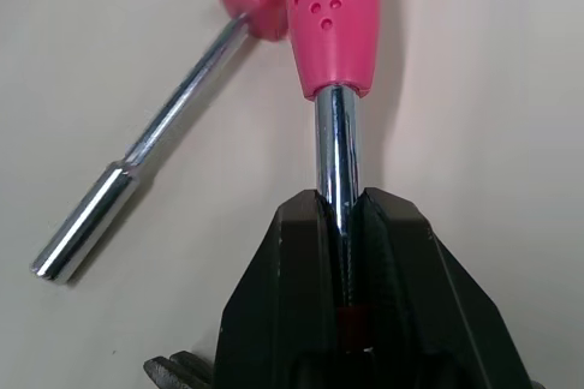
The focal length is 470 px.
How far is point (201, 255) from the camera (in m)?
0.11
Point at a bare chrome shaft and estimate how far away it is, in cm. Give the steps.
Pixel: (83, 228)
Opposite edges: (45, 278), (244, 16)
Size in the image = sqrt((244 - 45)^2 + (278 - 16)^2) = 329 px
Actual size ≈ 8.5 cm
Distance from the camera = focal length * actual size / size in the image = 470 * 8.5 / 329 = 12.1 cm
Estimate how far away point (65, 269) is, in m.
0.11
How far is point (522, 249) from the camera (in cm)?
10.0
